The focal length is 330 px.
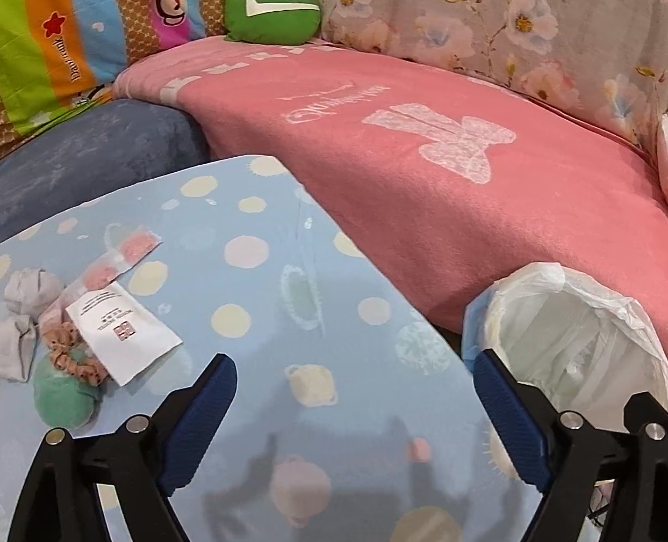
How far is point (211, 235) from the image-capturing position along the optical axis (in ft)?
1.110

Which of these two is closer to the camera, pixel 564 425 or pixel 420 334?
pixel 564 425

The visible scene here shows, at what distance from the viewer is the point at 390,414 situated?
0.740 ft

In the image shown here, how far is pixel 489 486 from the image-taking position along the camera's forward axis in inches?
7.23

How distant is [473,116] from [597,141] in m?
0.394

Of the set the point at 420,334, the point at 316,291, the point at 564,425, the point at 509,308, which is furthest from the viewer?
the point at 509,308

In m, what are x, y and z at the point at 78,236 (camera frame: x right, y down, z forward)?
(-0.320, -0.039, 0.320)

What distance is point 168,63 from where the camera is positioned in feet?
2.336

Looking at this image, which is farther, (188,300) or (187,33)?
(187,33)

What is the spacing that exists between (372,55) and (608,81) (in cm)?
72.7

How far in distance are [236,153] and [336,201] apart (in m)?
0.238

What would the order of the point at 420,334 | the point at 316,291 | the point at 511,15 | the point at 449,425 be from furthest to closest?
the point at 511,15 → the point at 316,291 → the point at 420,334 → the point at 449,425

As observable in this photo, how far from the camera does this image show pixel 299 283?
30.5 cm

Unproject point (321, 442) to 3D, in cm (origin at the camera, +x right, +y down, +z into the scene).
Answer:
(-1.0, 12.0, 20.8)

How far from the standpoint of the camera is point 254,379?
0.777 feet

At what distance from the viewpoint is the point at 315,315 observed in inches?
11.11

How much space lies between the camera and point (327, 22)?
935mm

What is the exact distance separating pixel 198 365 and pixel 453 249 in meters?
0.326

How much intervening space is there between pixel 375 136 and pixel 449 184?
12.8 centimetres

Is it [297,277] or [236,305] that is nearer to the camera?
[236,305]

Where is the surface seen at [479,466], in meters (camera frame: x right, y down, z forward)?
(0.105, 0.145, 0.196)

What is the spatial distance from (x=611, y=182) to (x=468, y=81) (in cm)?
50.6

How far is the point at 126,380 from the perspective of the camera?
20.3 centimetres
